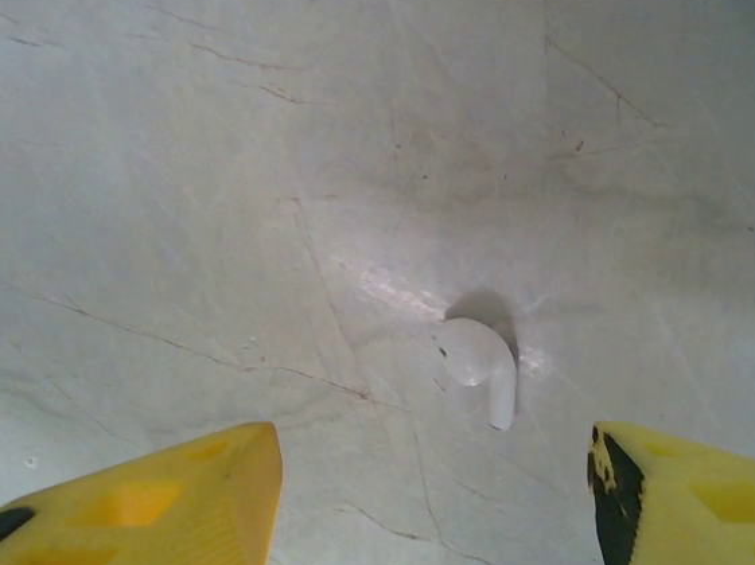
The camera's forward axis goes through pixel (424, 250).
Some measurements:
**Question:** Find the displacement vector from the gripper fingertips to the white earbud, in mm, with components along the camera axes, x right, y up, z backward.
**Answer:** (13, 8, -39)

